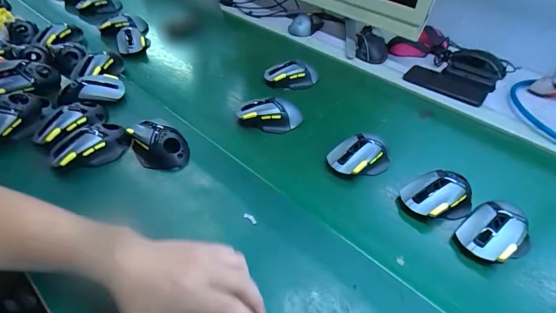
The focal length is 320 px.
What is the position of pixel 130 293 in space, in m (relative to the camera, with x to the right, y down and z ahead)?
(-0.138, 0.129, 0.298)

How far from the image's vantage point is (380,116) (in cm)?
62.9

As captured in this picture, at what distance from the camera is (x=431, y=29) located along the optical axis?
2.718 feet

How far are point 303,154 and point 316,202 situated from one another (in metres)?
0.093

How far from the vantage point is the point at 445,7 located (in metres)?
0.769

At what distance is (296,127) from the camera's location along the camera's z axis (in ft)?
1.915

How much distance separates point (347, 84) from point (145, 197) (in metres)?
0.455

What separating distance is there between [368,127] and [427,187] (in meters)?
0.188

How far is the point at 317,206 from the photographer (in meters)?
0.495

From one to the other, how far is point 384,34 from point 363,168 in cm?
50.9

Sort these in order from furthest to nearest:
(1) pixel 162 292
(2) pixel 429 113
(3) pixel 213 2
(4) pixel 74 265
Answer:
(3) pixel 213 2
(2) pixel 429 113
(4) pixel 74 265
(1) pixel 162 292

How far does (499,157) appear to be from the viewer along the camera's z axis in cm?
61.5

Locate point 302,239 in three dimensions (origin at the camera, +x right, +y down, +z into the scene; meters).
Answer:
(0.036, 0.122, 0.476)

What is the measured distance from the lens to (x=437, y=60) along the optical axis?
30.10 inches

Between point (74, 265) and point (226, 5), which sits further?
point (226, 5)

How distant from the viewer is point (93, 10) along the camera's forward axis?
0.932 meters

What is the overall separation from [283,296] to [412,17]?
625 mm

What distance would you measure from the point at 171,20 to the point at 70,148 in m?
0.711

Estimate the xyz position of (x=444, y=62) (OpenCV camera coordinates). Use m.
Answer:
(0.389, -0.221, 0.763)

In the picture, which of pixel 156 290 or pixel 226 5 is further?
pixel 226 5

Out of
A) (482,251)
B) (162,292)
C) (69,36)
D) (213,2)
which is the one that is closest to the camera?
(162,292)

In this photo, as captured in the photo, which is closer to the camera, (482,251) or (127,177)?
(482,251)

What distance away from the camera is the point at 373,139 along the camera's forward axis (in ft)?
1.679
